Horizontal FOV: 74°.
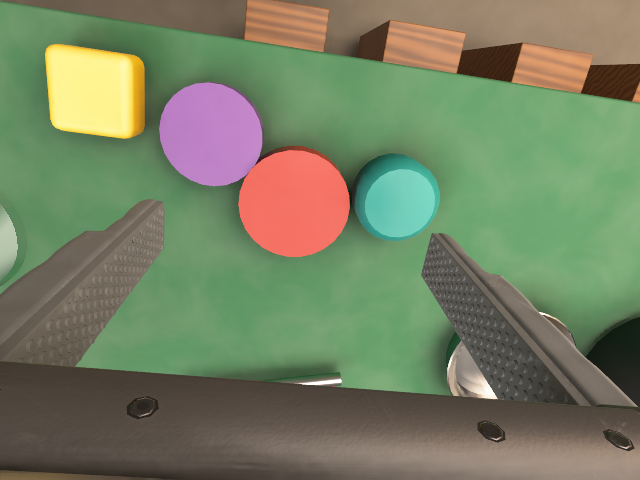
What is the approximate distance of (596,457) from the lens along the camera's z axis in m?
0.071

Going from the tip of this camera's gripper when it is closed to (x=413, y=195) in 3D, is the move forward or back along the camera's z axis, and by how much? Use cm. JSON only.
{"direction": "forward", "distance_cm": 5.2}

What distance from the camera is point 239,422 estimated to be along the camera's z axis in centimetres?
6.7

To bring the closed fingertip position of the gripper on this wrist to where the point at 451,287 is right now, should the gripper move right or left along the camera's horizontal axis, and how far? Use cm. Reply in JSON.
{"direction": "right", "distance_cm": 6.6}

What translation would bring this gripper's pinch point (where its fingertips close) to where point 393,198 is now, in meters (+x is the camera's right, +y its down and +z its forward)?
(0.055, -0.026, 0.052)

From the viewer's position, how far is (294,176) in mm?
260

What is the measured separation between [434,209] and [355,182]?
0.053m

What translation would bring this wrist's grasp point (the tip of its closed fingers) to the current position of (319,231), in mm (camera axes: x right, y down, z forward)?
(10, -6, 66)

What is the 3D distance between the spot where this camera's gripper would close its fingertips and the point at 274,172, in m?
0.067

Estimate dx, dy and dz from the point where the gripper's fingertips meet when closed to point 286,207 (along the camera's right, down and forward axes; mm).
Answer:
(-11, -21, 58)

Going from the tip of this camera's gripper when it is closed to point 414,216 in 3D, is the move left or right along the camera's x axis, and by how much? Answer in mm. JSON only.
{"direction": "right", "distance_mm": 69}

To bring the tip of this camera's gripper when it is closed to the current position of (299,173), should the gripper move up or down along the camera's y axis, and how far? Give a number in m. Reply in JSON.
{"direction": "up", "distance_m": 0.041}

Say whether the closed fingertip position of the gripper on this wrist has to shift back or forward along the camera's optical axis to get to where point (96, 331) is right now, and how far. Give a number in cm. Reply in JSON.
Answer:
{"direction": "back", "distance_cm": 7.3}

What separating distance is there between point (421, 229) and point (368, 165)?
0.053 meters

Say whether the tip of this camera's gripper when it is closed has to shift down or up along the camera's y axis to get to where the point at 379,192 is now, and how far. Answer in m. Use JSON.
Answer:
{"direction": "up", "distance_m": 0.029}

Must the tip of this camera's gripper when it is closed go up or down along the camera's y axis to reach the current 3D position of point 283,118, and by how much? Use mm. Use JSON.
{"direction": "up", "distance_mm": 76}

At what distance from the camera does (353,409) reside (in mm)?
73

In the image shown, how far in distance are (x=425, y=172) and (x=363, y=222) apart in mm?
49

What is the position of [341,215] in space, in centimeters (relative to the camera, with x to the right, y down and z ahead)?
(1.4, -1.6, 27.1)

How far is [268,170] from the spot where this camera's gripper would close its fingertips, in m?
0.068
